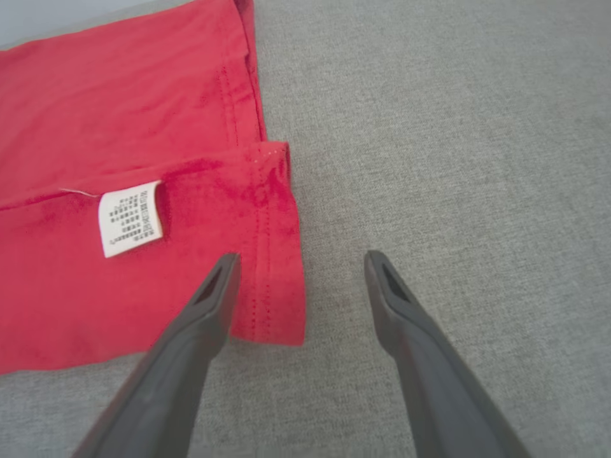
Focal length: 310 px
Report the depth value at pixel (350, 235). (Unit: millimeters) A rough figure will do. 134
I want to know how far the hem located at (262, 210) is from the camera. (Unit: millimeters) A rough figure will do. 143
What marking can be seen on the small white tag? The white tag has several lines of small dark printed text.
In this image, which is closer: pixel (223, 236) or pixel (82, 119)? pixel (223, 236)
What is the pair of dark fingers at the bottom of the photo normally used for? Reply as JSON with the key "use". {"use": "gripping and picking up objects"}
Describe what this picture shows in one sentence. A folded piece of red fabric with a white tag lies on a grey textured surface, with two dark gripper fingers reaching in from the bottom.
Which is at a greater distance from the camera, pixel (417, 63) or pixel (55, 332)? pixel (417, 63)
